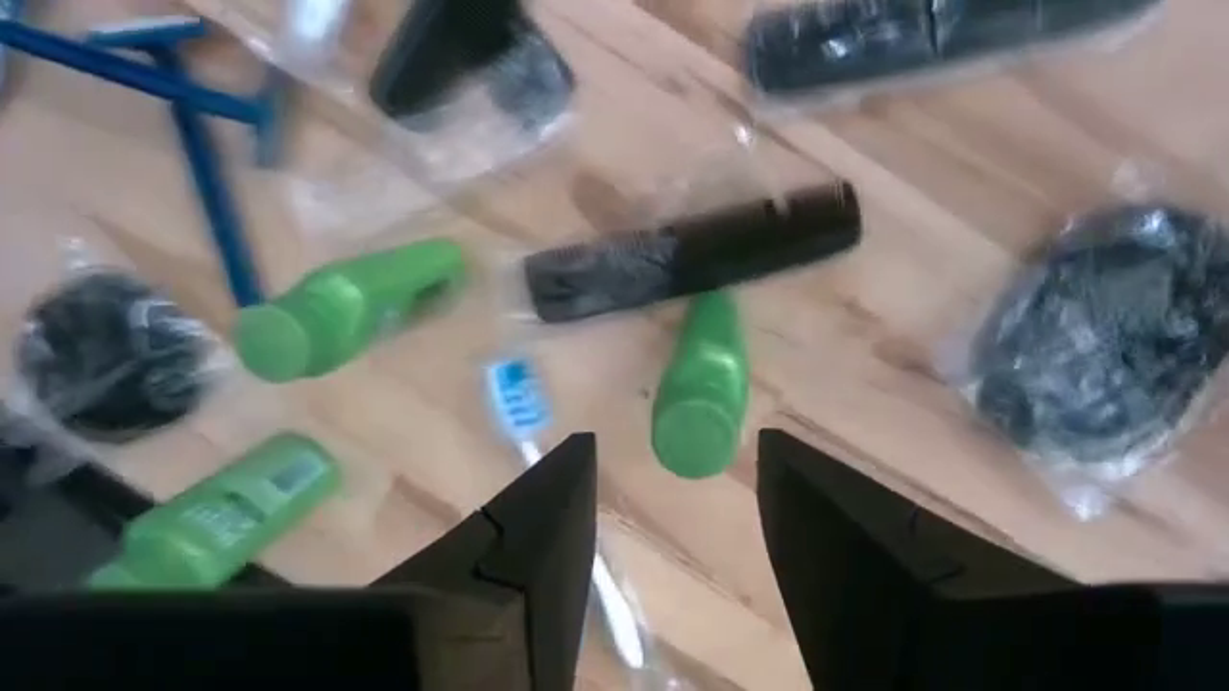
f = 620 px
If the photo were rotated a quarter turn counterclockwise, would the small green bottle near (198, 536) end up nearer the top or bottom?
bottom

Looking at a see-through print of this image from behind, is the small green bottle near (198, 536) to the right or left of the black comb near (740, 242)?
right

